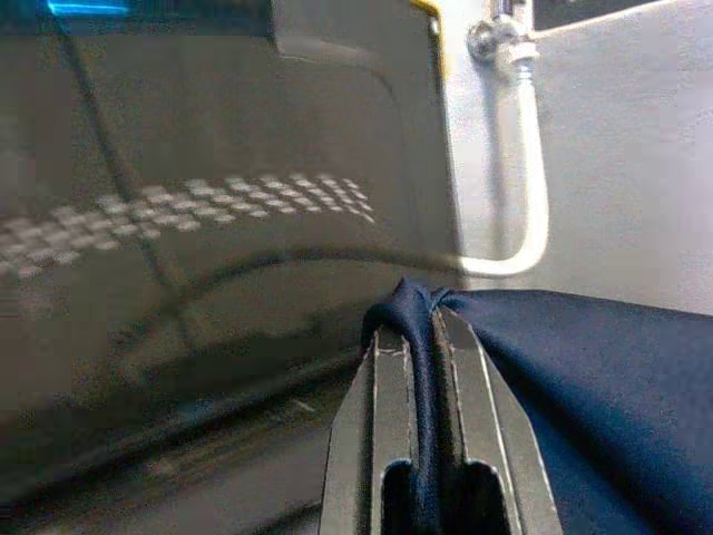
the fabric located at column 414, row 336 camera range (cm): 8.6
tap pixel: column 500, row 38
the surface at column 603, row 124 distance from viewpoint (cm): 58.1
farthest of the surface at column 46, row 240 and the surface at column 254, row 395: surface at column 254, row 395
